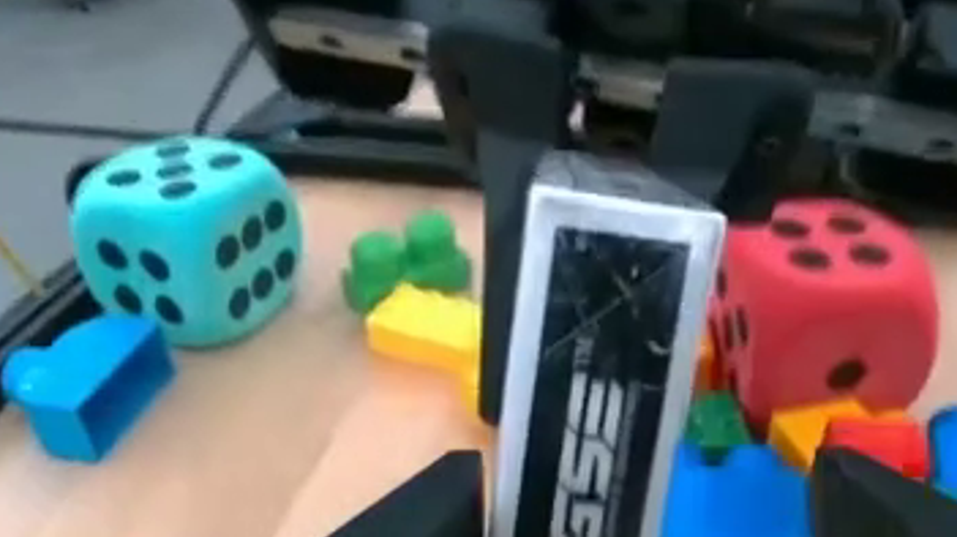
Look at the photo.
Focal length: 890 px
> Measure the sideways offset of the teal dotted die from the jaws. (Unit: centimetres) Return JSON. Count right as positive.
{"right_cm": -18}
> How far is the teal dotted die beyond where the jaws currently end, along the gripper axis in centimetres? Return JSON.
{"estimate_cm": 29}
